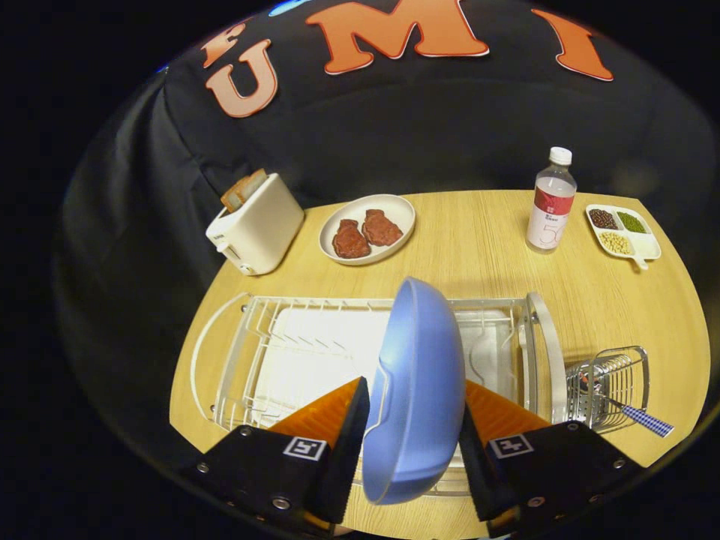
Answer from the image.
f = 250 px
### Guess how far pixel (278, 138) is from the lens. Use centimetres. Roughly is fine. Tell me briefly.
In camera coordinates, pixel (278, 138) has a depth of 57 cm.

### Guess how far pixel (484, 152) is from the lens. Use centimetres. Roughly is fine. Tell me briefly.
In camera coordinates, pixel (484, 152) has a depth of 44 cm.

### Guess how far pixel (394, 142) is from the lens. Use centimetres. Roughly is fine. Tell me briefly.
In camera coordinates, pixel (394, 142) has a depth of 50 cm.

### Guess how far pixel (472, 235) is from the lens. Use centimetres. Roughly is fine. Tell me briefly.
In camera coordinates, pixel (472, 235) has a depth of 39 cm.

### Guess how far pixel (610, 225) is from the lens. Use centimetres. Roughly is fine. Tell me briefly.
In camera coordinates, pixel (610, 225) has a depth of 26 cm.

